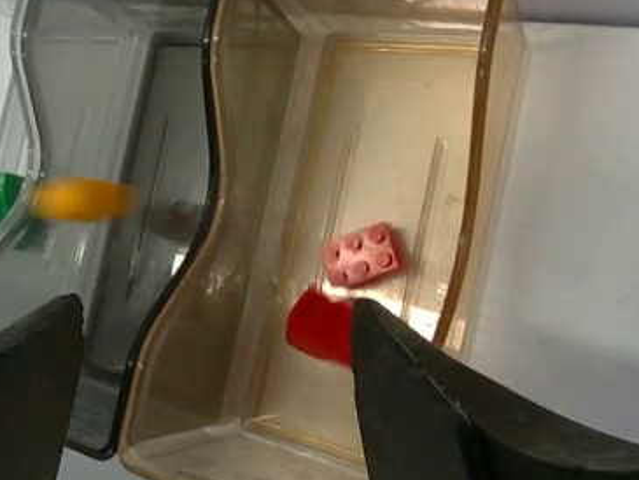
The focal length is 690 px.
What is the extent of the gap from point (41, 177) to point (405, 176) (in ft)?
0.44

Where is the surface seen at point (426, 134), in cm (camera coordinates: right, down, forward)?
(3.5, -3.6, 23.6)

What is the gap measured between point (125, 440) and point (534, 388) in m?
0.12

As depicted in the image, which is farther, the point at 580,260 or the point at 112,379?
the point at 112,379

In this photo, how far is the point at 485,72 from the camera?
0.17 metres

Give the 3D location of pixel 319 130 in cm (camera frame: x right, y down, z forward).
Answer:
(0.0, -4.0, 25.1)

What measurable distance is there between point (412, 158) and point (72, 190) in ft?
0.41

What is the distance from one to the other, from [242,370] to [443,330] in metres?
0.09

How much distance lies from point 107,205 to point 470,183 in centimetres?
14.8

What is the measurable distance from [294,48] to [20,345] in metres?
0.17

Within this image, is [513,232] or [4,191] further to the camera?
[4,191]

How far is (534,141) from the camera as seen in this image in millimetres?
225

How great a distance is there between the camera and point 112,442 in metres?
0.19

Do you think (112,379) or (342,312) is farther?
(112,379)

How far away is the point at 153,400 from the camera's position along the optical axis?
7.81 inches

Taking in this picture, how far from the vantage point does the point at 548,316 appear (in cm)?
21.6

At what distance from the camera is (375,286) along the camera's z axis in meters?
0.23

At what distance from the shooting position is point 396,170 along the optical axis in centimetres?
23.8

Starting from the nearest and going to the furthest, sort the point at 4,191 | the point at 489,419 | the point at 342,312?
the point at 489,419 < the point at 342,312 < the point at 4,191

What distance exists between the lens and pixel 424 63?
9.44 inches

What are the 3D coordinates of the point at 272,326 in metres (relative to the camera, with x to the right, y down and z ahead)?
(-0.017, 0.031, 0.248)

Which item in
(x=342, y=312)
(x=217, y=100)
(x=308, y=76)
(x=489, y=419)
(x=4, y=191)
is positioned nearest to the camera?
(x=489, y=419)

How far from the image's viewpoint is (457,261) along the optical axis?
186 mm
